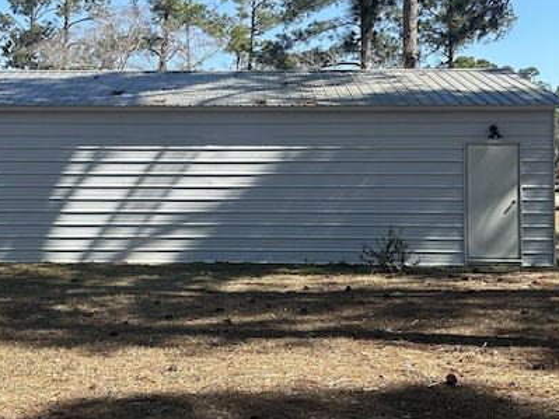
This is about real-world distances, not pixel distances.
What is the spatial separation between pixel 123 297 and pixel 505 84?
7.38 metres

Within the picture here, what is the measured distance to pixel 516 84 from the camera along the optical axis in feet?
38.7

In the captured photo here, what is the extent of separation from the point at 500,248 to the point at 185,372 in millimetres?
7223

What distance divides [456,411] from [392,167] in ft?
23.3

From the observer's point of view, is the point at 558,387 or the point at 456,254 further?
the point at 456,254

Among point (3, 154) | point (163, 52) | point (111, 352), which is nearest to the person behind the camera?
point (111, 352)

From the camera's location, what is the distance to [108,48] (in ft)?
101

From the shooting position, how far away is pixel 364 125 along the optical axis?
10870 millimetres

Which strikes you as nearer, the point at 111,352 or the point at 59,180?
the point at 111,352

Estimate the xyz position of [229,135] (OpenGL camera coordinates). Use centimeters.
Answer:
(-78, 115, -1089)

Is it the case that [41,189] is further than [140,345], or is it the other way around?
[41,189]

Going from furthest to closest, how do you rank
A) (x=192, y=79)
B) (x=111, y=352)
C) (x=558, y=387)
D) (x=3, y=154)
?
(x=192, y=79)
(x=3, y=154)
(x=111, y=352)
(x=558, y=387)

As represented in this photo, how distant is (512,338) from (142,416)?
3.13 m

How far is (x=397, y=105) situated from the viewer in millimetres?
10669

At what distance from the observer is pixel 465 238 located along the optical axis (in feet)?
35.6

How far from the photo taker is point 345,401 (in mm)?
4164

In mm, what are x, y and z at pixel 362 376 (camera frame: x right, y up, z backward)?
(523, -1065, -4678)

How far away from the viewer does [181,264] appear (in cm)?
1077

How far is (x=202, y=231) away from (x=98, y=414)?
23.1 feet

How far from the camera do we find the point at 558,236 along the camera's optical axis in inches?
598

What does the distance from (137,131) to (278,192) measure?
2367mm

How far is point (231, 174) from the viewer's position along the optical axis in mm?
10871

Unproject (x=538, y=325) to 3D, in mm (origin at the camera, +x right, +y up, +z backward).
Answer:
(2119, -949, -6109)
